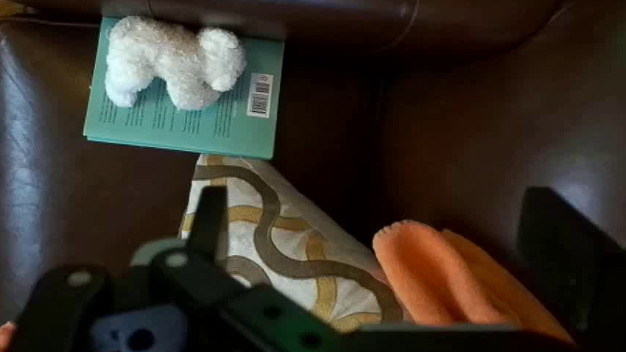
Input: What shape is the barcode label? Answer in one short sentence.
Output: The barcode label is rectangular.
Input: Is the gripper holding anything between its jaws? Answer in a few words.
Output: No, it doesn't appear to be.
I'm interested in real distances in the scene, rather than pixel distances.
Input: Please determine how far apart point (406, 300) and point (423, 205) are.
Output: I'd say 16.8 cm.
Input: Depth reading at the green book located at (182, 125)?
Output: The camera is 68.2 cm from the green book located at (182, 125).
Input: Distance between point (32, 304) and point (205, 33) please
Output: I get 58.5 cm.
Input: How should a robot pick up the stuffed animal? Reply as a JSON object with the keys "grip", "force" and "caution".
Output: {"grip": "close the jaws around the middle of its body", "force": "gentle, since it is soft and squashes easily", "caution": "lift it straight up so what it rests on is not dragged along"}
Input: Checking: how far is the white plush toy located at (176, 62) from the green book located at (182, 125)?
Output: 8.9 cm
